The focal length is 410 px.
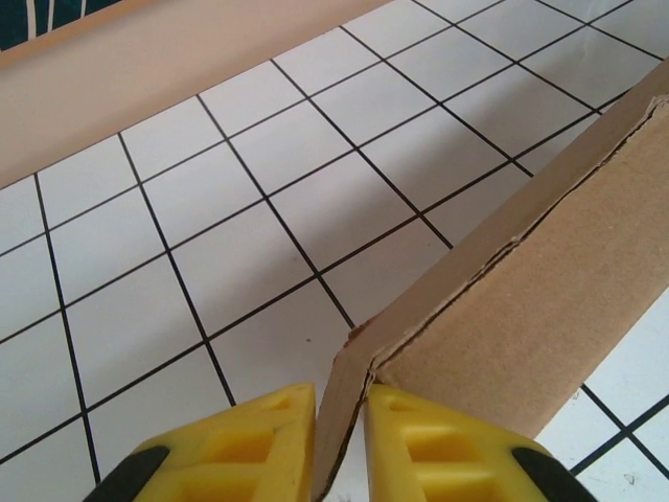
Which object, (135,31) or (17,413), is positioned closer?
(17,413)

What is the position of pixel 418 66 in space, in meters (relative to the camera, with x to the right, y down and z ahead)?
(0.095, -0.205, 0.452)

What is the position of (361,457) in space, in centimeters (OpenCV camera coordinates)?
(1.8, 12.7, 25.6)

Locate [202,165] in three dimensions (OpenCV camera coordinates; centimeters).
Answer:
(-13.3, -8.9, 42.1)

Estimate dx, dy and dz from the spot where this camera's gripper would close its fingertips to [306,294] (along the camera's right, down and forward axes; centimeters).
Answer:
(-2.1, -0.2, 23.0)

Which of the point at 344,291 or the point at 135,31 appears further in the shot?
the point at 135,31

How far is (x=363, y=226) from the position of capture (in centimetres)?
35.0

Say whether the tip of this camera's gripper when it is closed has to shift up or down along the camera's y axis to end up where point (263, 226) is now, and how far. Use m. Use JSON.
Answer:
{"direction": "up", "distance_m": 0.058}

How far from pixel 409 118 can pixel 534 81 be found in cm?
13.3

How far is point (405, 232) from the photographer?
0.340 m

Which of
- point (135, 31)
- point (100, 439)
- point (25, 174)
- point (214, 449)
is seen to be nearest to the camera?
point (214, 449)

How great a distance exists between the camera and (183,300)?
1.108ft

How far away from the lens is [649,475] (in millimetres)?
228

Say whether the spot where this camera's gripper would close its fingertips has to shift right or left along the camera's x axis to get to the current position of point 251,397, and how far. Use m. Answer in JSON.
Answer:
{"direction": "left", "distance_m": 0.058}

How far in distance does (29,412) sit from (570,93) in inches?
21.25

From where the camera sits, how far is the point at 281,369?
0.294 meters

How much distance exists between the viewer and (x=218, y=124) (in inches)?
17.76

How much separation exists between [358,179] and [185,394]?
0.228 metres

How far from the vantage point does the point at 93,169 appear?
444 millimetres

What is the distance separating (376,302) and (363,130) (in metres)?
0.189

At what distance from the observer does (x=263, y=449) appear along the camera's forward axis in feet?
0.236

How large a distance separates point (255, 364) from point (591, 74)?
417mm

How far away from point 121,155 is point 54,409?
0.878 ft

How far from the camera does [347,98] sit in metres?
0.441

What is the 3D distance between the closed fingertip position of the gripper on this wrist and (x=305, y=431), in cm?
2.4

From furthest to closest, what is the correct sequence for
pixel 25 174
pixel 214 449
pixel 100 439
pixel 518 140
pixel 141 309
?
pixel 25 174 → pixel 518 140 → pixel 141 309 → pixel 100 439 → pixel 214 449
